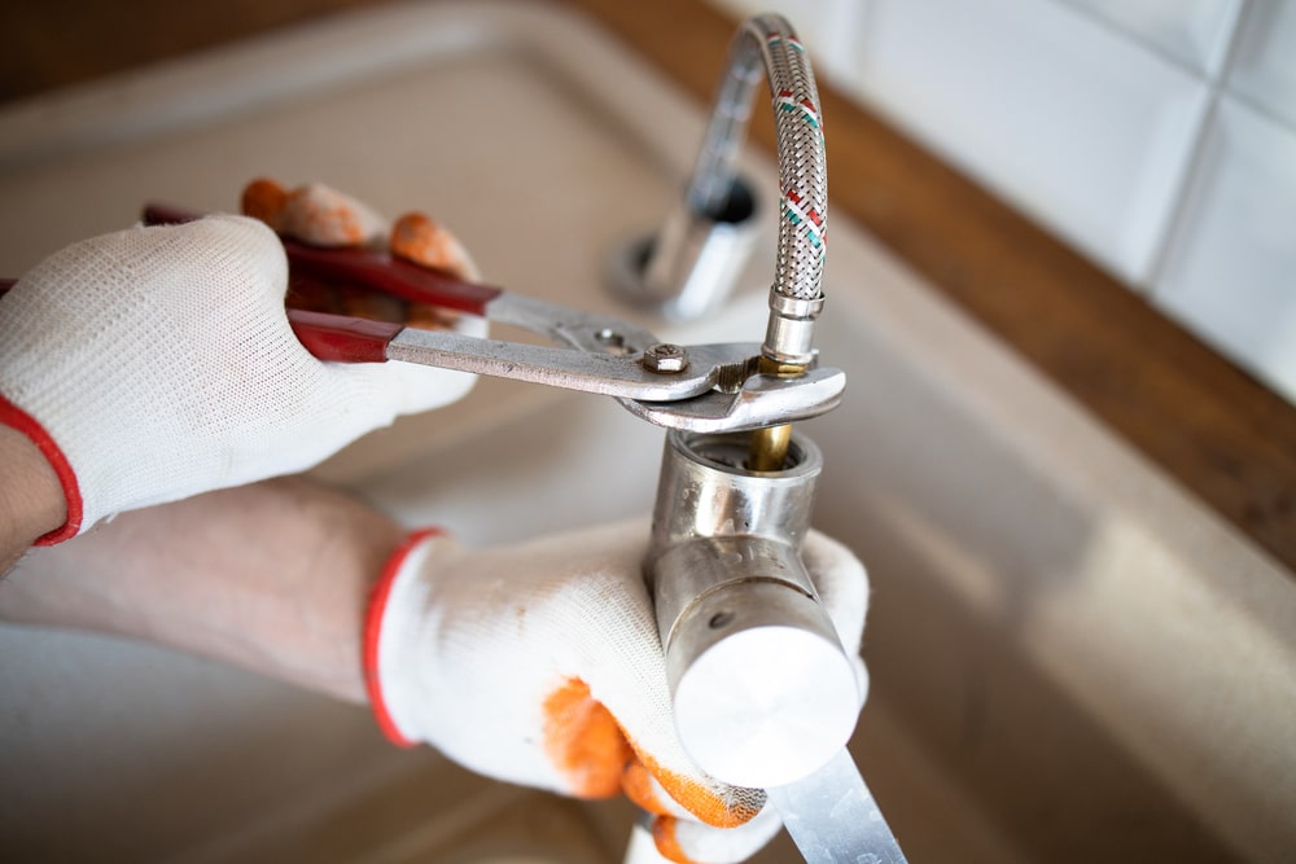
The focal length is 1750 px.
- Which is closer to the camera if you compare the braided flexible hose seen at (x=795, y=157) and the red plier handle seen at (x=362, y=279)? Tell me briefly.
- Looks like the braided flexible hose.
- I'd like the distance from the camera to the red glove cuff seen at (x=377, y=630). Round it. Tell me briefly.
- That's 54cm.
